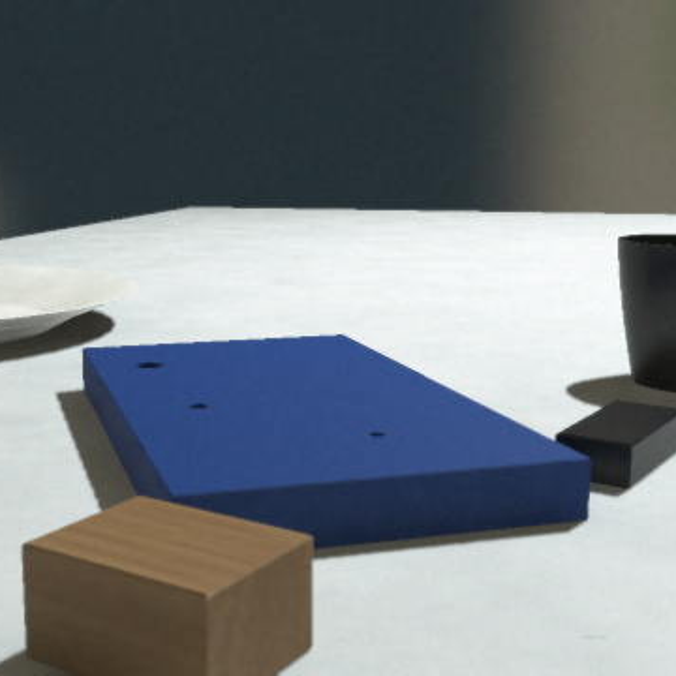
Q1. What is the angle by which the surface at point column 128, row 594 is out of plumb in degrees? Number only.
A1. 0

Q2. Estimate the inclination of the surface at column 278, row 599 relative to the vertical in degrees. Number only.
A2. 0

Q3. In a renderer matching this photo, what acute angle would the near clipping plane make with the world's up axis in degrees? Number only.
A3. 10

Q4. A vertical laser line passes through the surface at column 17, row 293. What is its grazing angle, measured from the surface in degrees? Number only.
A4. 72

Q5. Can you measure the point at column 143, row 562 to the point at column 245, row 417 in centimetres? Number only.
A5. 14.6

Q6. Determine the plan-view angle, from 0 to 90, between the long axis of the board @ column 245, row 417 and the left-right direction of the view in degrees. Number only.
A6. 71

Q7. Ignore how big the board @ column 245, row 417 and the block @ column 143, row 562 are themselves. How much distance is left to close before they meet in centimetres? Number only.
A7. 2.2

